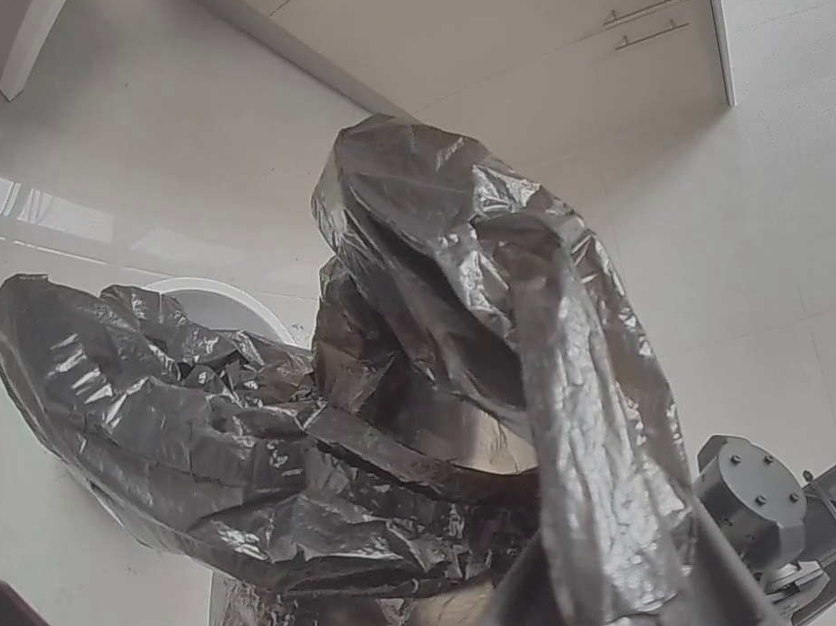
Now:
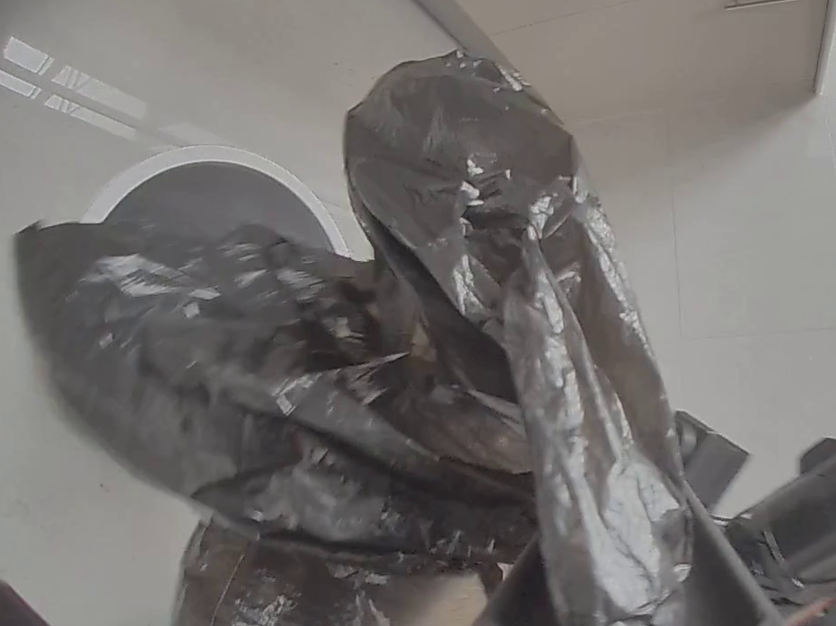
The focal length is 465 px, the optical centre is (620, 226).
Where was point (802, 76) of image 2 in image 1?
[712, 92]
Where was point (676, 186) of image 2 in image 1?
[615, 217]
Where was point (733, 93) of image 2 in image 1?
[653, 120]
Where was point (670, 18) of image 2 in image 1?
[571, 67]
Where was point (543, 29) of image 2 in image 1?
[459, 98]
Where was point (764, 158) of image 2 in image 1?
[692, 175]
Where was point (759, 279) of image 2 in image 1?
[705, 290]
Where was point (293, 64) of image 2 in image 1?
[235, 178]
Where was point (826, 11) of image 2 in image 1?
[716, 30]
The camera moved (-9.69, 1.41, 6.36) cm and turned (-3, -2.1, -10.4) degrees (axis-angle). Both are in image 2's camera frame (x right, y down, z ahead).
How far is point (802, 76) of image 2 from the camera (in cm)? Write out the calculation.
Same point in image 1: (712, 92)
Lens distortion: too large to triangulate
Depth ~ 104.0 cm
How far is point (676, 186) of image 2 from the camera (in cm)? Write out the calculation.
Same point in image 1: (615, 217)
Lens distortion: small
With the camera's turn undone = (615, 217) rotated by (3, 2.1, 10.4) degrees = (636, 194)
Shift in x = 636 - 676 = -40 px
Pixels from centre = 636 - 620 = 16 px
Depth = (focal length * move right - pixels from centre * move ahead) / shift = (465 * (-9.69) - 16 * 6.36) / (-40) = (-4505.85 - 101.76) / (-40) = -4607.61 / (-40) = 115.2 cm
